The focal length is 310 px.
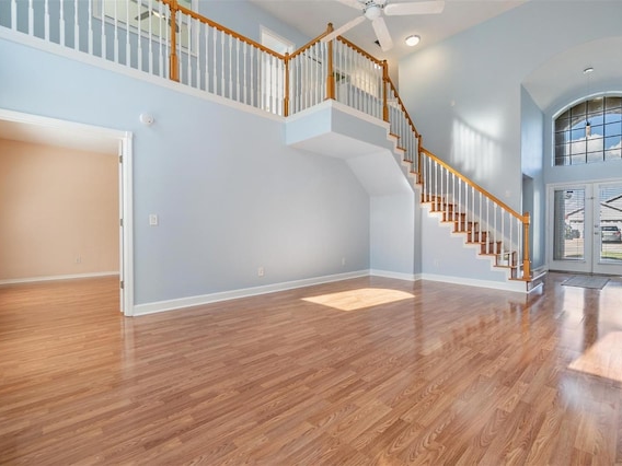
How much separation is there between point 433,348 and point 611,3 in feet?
21.7

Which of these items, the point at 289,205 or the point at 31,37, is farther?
the point at 289,205

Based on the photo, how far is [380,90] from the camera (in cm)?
572

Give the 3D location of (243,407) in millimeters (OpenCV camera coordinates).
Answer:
(-394, 1029, 1855)

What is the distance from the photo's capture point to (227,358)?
257 centimetres

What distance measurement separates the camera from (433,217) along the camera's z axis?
5.96 meters

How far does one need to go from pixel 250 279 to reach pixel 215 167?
5.65 feet

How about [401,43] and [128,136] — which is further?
[401,43]

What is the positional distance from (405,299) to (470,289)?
1.40 meters

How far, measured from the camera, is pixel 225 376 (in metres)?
2.24

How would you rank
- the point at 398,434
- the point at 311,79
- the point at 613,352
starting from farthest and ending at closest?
the point at 311,79, the point at 613,352, the point at 398,434

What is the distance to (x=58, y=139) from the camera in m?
5.53

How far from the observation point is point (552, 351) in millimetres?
2604

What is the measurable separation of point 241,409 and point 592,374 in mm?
2482

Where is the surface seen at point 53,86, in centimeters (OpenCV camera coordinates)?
(-263, -150, 329)

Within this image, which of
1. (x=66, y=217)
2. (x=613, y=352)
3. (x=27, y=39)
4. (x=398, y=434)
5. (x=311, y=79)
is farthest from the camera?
(x=66, y=217)

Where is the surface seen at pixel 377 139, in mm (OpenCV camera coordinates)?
(1126, -1582, 5227)

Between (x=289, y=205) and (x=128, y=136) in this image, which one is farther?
(x=289, y=205)

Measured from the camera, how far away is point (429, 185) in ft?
20.4

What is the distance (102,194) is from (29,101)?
4075 mm

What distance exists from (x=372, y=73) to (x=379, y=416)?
546cm

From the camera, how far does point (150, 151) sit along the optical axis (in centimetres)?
389

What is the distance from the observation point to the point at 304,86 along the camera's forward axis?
5.02m
